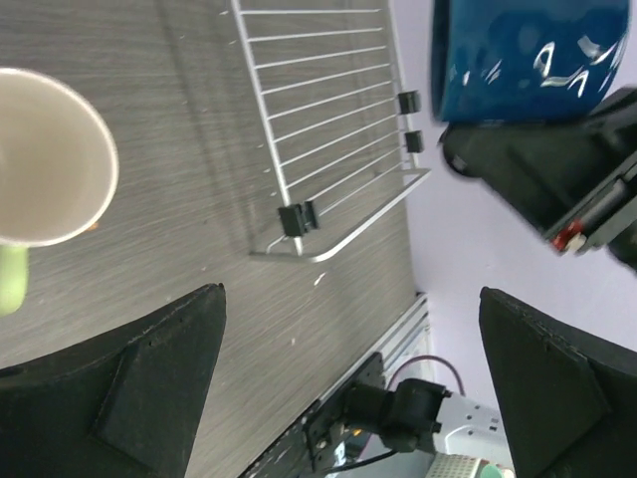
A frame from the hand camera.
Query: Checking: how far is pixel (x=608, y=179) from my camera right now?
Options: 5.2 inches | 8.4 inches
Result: 8.4 inches
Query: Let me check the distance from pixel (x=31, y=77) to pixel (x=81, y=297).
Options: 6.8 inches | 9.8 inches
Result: 6.8 inches
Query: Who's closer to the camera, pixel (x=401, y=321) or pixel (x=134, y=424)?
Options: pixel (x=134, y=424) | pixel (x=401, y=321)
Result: pixel (x=134, y=424)
